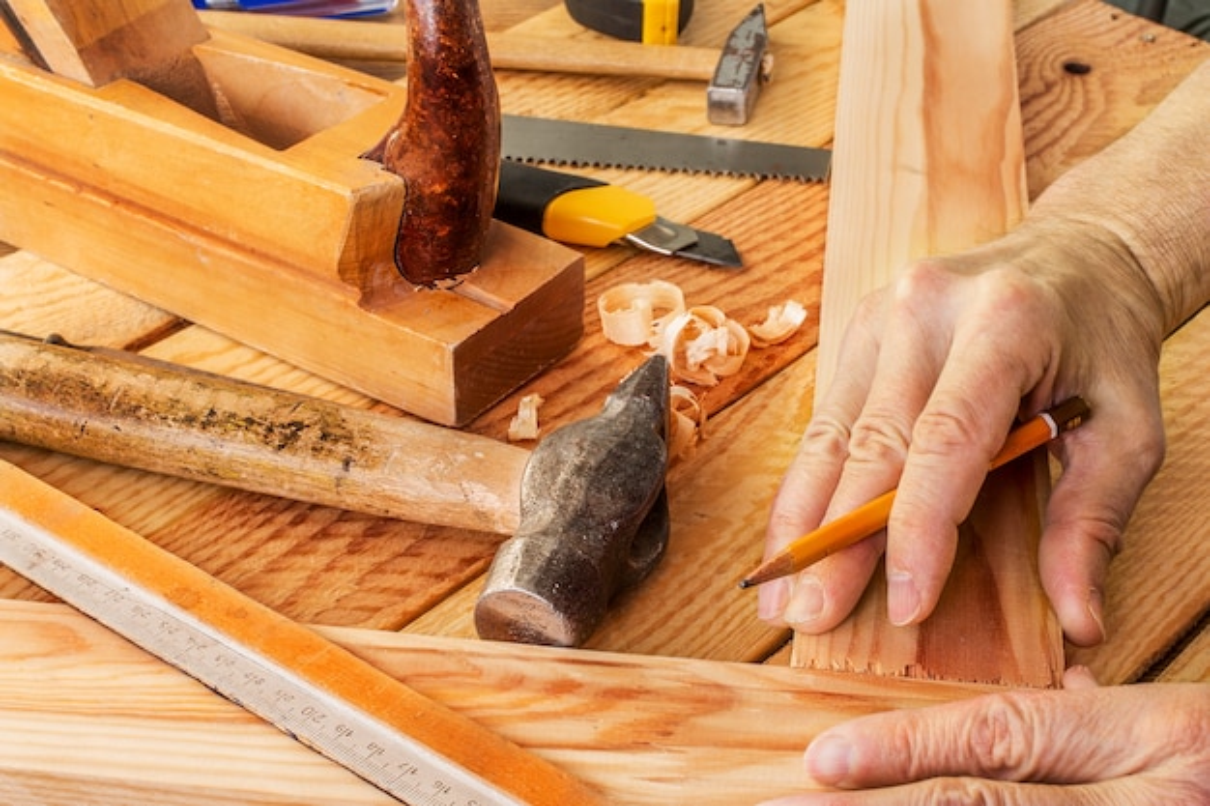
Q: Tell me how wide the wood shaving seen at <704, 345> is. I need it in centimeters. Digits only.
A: 3
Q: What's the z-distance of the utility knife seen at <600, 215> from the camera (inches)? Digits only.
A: 38
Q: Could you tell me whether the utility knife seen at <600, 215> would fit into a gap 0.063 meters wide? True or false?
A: True
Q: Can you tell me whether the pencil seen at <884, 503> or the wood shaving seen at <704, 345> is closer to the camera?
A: pencil
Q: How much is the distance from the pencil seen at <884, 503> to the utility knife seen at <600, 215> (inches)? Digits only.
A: 10
